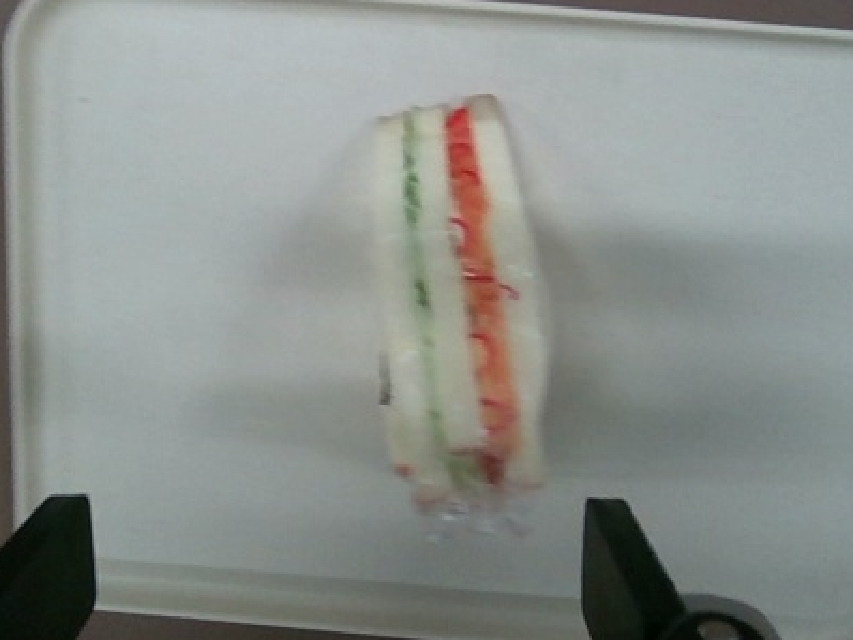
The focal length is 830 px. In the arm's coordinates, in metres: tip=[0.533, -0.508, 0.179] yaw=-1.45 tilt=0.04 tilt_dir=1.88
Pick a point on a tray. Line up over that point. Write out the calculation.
Tray: at (144, 146)
Going straight down, the gripper lands at: (380, 336)
Error right in the image ≈ -0.097 m
Error up in the image ≈ 0.061 m
Image right, in the arm's axes = (cos(yaw), sin(yaw)) = (cos(-1.45), sin(-1.45)) = (0.121, -0.993)
Image up, in the arm's axes = (-sin(yaw), cos(yaw)) = (0.993, 0.121)
Move = error right · image right + error up · image up = -0.097 · (0.121, -0.993) + 0.061 · (0.993, 0.121) = (0.049, 0.104) m
New position = tip + move = (0.533, -0.508) + (0.049, 0.104) = (0.582, -0.404) m
Length of the move = √(0.049² + 0.104²) = 0.115 m
Lined up already (within 0.02 m)? 0.115 ≥ 0.02, so no
